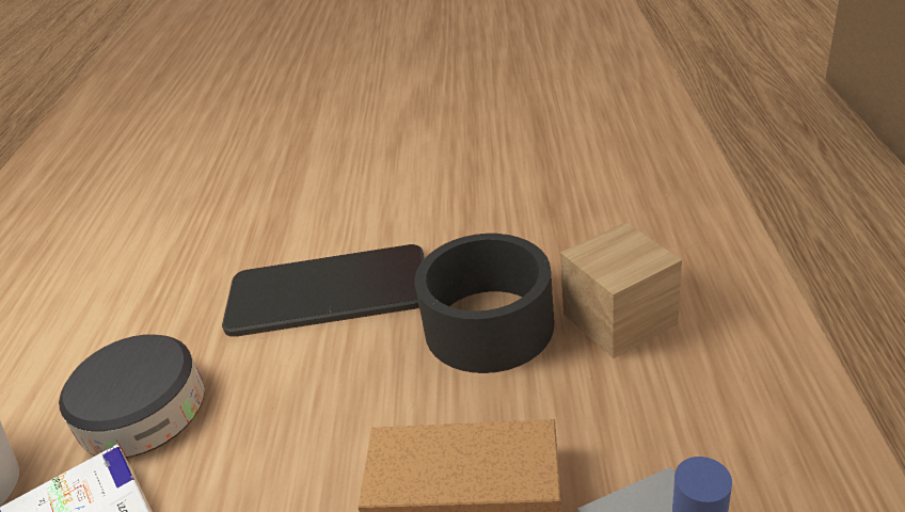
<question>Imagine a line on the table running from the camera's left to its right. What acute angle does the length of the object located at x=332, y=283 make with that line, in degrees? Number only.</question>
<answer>5</answer>
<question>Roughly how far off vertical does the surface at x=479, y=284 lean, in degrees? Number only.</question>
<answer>0</answer>
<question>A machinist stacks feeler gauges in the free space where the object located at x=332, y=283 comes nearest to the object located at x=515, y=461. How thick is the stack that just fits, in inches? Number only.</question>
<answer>5.1</answer>
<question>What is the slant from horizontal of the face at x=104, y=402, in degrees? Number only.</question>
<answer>0</answer>
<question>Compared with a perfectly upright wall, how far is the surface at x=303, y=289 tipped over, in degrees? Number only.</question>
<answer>90</answer>
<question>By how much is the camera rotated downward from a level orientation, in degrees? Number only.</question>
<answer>37</answer>
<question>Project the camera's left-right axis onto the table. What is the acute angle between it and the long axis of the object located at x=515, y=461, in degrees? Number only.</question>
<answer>3</answer>
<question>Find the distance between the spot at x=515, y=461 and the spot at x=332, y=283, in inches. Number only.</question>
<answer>9.3</answer>
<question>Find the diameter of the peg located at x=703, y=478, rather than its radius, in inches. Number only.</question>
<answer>0.9</answer>
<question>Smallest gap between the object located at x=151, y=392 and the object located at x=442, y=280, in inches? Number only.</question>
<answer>6.0</answer>
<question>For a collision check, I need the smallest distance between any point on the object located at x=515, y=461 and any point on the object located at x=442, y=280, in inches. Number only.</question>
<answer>2.6</answer>
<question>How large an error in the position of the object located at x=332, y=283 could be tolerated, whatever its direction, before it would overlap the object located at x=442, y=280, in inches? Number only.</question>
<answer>0.3</answer>
